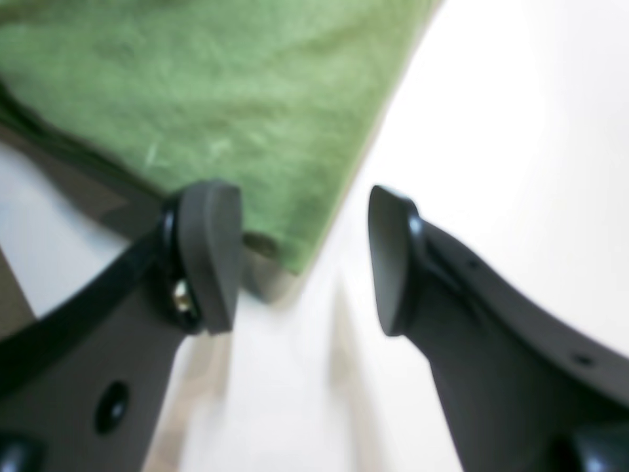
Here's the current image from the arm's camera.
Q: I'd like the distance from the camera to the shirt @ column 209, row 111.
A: Roughly 14.3 centimetres.
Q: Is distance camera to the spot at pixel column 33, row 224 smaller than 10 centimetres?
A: No.
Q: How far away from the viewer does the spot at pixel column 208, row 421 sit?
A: Roughly 14.0 centimetres.
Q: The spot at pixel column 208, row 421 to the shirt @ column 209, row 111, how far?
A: Roughly 12.3 centimetres.
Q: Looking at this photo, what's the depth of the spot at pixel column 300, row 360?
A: Roughly 13.9 centimetres.
